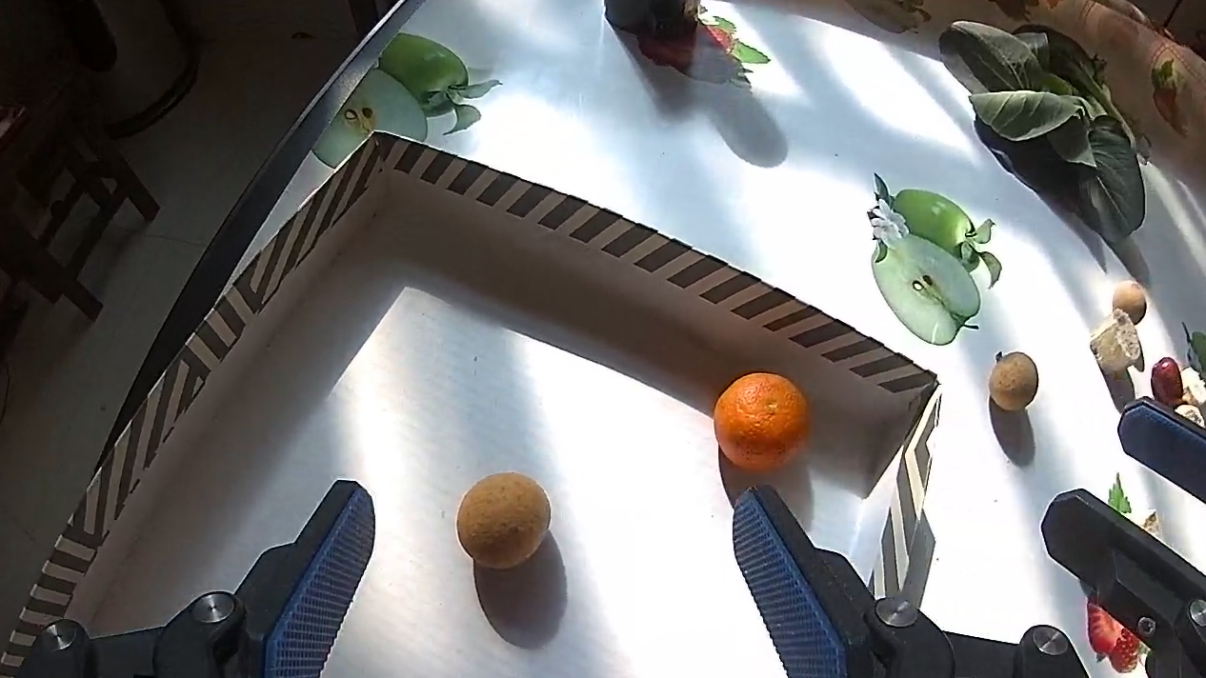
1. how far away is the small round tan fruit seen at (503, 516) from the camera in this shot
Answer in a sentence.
That's 6.1 inches.
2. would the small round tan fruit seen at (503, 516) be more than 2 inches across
No.
